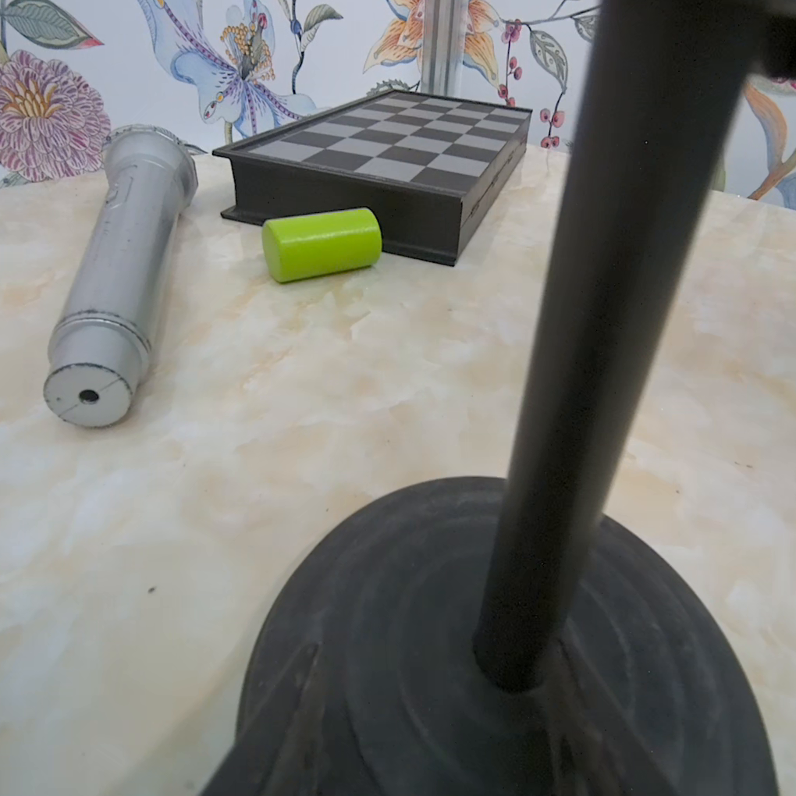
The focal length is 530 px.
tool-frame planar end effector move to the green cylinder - Left: 6.4cm, then up: 2.4cm
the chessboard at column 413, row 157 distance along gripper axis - 31.9cm
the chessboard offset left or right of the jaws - Left: 1.8cm
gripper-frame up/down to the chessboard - Up: 5.2cm
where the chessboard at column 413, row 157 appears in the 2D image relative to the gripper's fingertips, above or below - Above
